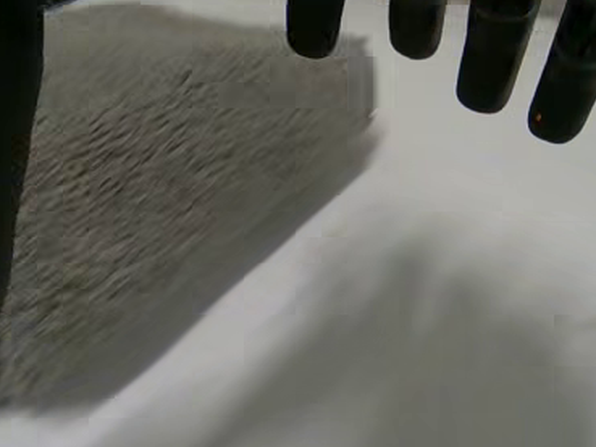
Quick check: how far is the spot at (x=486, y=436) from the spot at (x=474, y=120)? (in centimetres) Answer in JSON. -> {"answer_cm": 24.1}
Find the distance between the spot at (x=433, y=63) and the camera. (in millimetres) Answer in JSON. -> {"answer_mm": 461}
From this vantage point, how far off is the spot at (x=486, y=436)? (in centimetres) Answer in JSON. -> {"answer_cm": 16.1}
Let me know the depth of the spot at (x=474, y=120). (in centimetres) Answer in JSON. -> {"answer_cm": 36.8}
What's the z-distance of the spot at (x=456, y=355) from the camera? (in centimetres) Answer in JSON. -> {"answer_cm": 18.9}
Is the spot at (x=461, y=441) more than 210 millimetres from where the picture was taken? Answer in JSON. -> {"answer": false}
